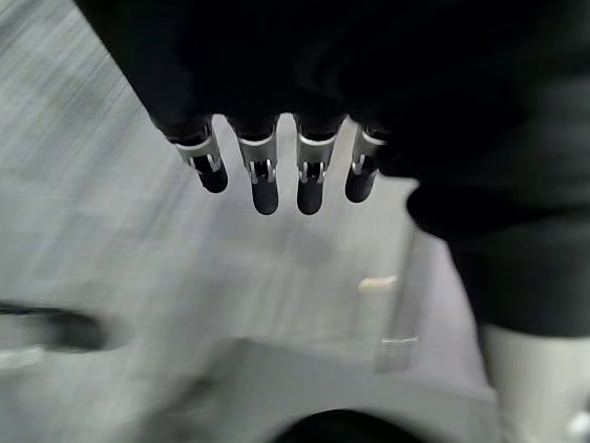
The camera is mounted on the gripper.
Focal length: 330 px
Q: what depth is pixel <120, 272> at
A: 61.1 cm
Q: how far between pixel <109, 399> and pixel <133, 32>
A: 66.8 cm
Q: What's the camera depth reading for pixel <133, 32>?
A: 7.4 cm
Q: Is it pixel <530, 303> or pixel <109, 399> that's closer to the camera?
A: pixel <530, 303>
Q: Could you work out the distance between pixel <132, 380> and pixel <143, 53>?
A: 65.2 cm
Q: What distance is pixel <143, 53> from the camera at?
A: 8.0 cm
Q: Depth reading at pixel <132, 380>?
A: 57.8 cm
